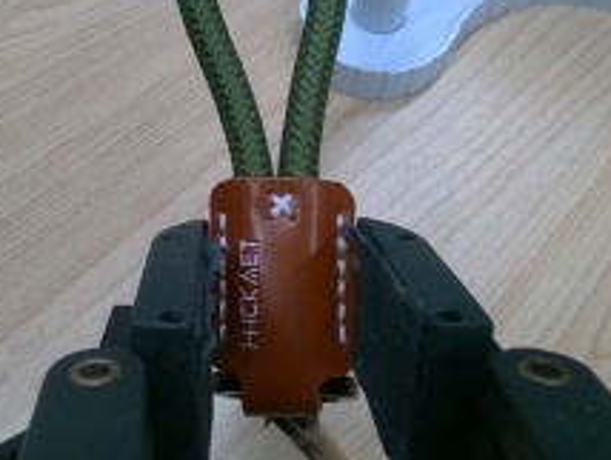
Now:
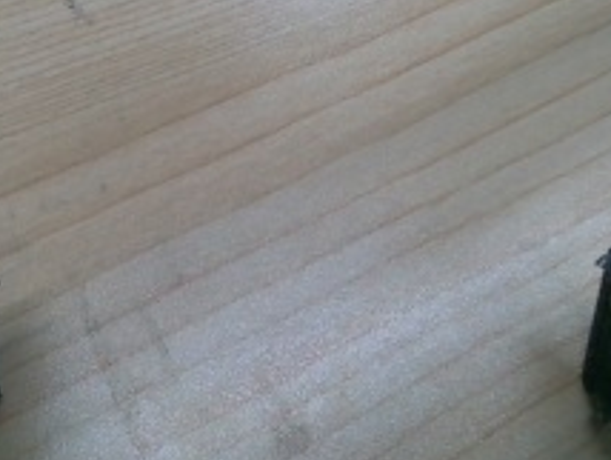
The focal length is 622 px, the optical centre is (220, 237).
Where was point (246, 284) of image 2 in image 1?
hidden
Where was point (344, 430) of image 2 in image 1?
hidden
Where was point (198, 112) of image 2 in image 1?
[85, 272]
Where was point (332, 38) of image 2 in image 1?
[152, 202]
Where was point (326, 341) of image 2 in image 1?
hidden
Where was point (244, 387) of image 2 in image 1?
hidden
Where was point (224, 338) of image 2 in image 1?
hidden
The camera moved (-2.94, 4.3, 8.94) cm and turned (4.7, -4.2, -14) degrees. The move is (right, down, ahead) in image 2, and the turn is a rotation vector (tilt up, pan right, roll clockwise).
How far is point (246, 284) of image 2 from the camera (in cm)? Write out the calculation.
Same point in image 1: hidden, so can't triangulate
Depth ≈ 10.3 cm
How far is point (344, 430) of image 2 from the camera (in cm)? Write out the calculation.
Same point in image 1: hidden, so can't triangulate
Depth ≈ 9.3 cm
